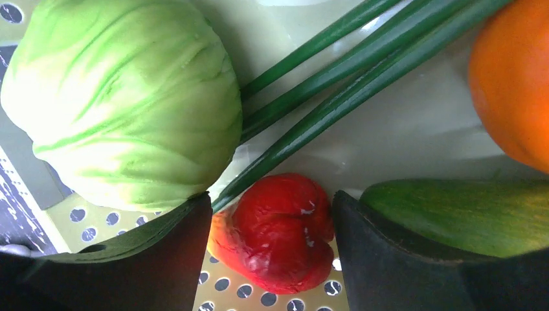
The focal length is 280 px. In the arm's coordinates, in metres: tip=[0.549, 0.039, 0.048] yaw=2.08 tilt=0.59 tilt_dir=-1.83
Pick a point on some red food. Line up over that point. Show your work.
Red food: pixel (271, 233)
Spot straight below the gripper: (271, 194)
Gap right in the picture: about 0.013 m
Gap up in the picture: about 0.000 m
Picture right, in the arm's axes = (cos(yaw), sin(yaw)) = (cos(2.08), sin(2.08)) = (-0.487, 0.873)
Picture up, in the arm's axes = (-sin(yaw), cos(yaw)) = (-0.873, -0.487)
Move = gap right * picture right + gap up * picture up = 0.013 * (-0.487, 0.873) + 0.000 * (-0.873, -0.487) = (-0.006, 0.011) m
Goal = tip + move = (0.549, 0.039) + (-0.006, 0.011) = (0.543, 0.050) m
Distance to move = sqrt((-0.006)^2 + 0.011^2) = 0.013 m
Lined up before moving (within 0.02 m)? 0.013 < 0.02, so yes
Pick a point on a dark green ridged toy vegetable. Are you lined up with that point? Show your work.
Dark green ridged toy vegetable: pixel (485, 217)
Spot straight below the gripper: (271, 194)
Gap right in the picture: about 0.087 m
Gap up in the picture: about 0.026 m (measured parallel to the ground, though from here the point appears below the landing spot)
Picture right, in the arm's axes = (cos(yaw), sin(yaw)) = (cos(2.08), sin(2.08)) = (-0.487, 0.873)
Picture up, in the arm's axes = (-sin(yaw), cos(yaw)) = (-0.873, -0.487)
Move = gap right * picture right + gap up * picture up = 0.087 * (-0.487, 0.873) + 0.026 * (-0.873, -0.487) = (-0.065, 0.063) m
Goal = tip + move = (0.549, 0.039) + (-0.065, 0.063) = (0.484, 0.102) m
Distance to move = sqrt((-0.065)^2 + 0.063^2) = 0.091 m
Lined up (within 0.02 m)? 0.091 >= 0.02, so no
